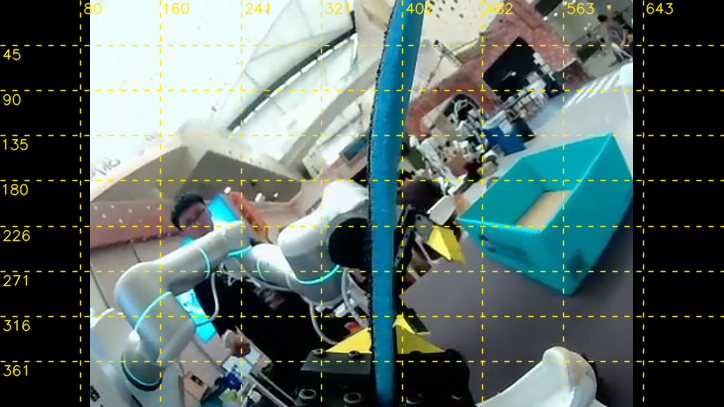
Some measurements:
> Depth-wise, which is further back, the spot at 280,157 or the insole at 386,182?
the spot at 280,157
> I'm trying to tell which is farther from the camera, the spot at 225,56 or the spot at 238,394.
the spot at 225,56
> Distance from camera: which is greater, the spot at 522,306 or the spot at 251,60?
the spot at 251,60
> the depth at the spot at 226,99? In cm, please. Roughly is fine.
559 cm
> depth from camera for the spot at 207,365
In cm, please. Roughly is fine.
191 cm
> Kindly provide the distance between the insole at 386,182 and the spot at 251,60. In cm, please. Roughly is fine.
711 cm
